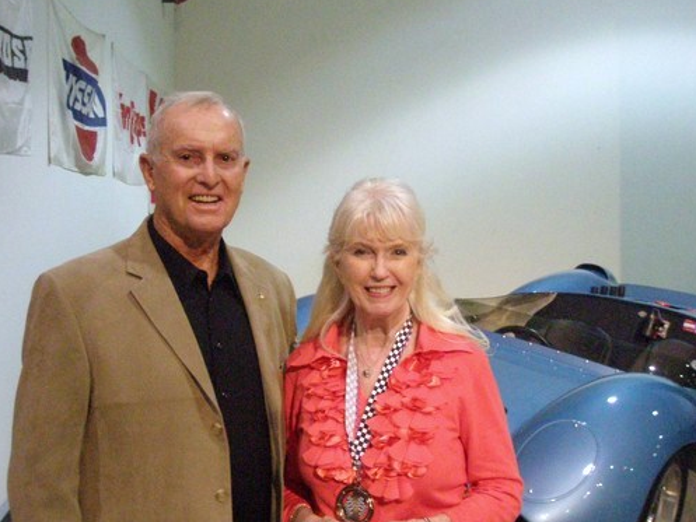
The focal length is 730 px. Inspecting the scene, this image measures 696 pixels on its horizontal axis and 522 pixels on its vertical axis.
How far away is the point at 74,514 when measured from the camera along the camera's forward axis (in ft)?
3.62

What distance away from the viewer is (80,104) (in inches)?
148

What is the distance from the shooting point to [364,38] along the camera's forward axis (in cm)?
660

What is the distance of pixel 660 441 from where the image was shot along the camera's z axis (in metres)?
2.19

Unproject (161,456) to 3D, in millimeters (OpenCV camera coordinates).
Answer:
(-298, 314, 1143)

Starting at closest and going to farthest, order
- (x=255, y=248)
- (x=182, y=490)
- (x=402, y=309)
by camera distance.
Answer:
(x=182, y=490), (x=402, y=309), (x=255, y=248)

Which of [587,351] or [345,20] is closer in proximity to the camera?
[587,351]

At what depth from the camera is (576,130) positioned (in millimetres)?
6601

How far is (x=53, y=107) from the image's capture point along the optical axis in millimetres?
3363

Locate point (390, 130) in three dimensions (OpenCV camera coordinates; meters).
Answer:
(0.36, -1.15, 6.61)

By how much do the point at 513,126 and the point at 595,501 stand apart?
4992 millimetres

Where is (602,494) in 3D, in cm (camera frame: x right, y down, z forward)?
(70, 65, 204)

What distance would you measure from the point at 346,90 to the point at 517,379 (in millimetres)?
4488

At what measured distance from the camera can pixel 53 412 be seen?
109cm

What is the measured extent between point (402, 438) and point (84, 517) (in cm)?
54

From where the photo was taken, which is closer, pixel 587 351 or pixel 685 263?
pixel 587 351

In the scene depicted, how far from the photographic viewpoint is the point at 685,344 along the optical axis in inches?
117

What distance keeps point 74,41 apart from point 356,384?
10.0ft

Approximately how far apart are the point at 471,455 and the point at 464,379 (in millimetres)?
131

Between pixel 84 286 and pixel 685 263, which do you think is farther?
pixel 685 263

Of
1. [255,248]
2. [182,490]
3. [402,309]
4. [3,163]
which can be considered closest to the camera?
[182,490]

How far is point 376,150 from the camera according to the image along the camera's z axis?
6.62 metres

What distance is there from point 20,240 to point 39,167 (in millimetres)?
406
